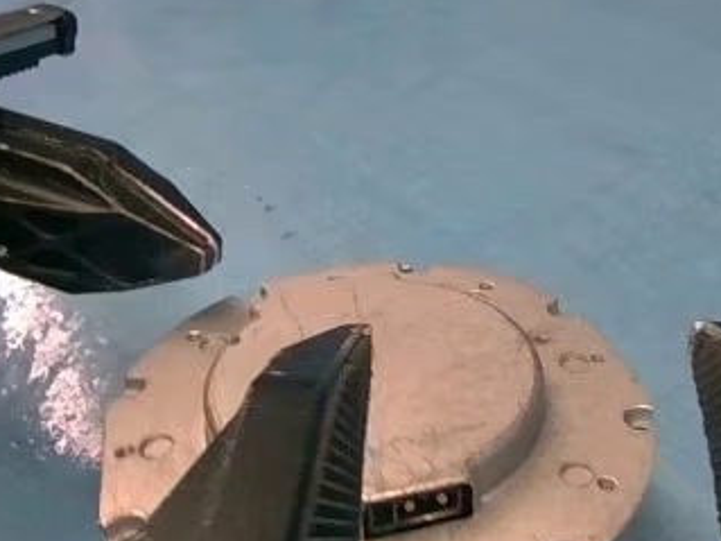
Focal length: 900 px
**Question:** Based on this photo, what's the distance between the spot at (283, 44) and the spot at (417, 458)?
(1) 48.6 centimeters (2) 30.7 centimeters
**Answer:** (2) 30.7 centimeters

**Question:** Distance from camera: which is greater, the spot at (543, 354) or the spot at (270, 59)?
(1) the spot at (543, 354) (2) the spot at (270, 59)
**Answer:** (2) the spot at (270, 59)

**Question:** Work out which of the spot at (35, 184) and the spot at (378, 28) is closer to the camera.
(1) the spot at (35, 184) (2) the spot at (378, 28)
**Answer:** (1) the spot at (35, 184)

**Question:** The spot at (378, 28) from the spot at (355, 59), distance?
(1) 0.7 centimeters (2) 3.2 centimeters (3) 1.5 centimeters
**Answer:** (2) 3.2 centimeters

